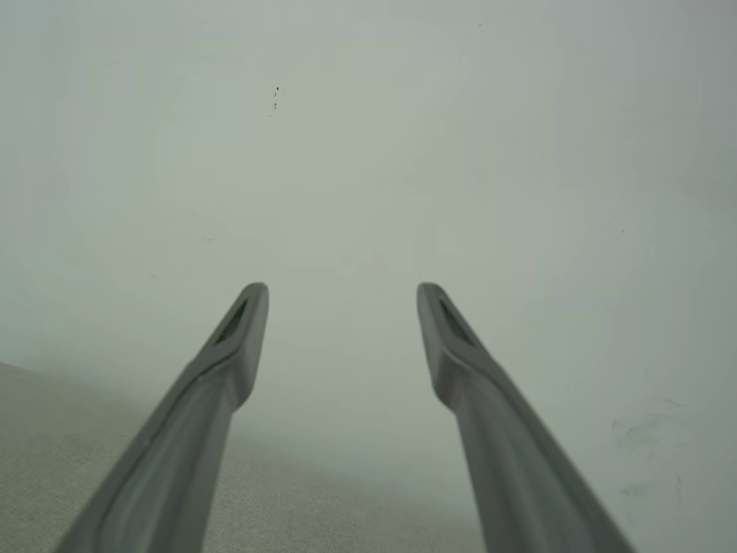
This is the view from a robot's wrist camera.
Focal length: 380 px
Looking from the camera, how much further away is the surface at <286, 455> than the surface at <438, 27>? around 110 millimeters
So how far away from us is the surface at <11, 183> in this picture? around 711 millimeters
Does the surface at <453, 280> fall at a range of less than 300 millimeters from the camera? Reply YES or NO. NO
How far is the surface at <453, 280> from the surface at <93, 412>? around 558 millimeters
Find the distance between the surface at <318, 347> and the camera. around 634 millimeters
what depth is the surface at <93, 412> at around 493 millimeters
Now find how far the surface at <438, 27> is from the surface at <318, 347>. around 530 millimeters
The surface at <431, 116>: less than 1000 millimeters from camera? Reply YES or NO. YES
